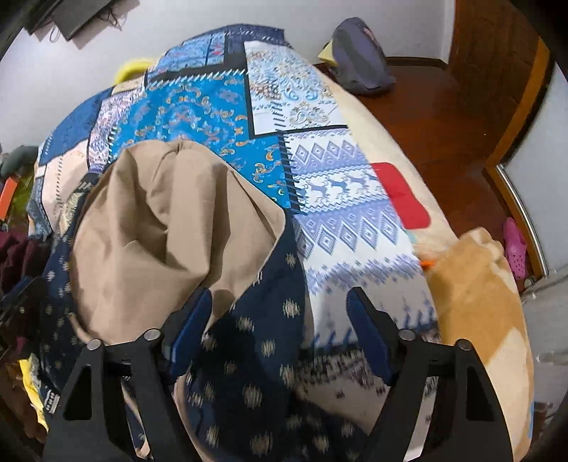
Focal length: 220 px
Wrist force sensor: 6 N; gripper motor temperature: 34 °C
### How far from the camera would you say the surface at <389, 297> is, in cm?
12.9 centimetres.

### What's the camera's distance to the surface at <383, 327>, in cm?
7.6 centimetres.

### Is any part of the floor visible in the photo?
Yes, part of the floor is visible.

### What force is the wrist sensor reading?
The wrist force sensor reads 6 N.

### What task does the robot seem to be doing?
Handling clothing on a bed

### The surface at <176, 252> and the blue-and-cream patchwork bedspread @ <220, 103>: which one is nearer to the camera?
The surface at <176, 252>.

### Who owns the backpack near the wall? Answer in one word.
Unknown

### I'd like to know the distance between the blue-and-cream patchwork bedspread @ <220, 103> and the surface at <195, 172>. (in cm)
16.1 centimetres.

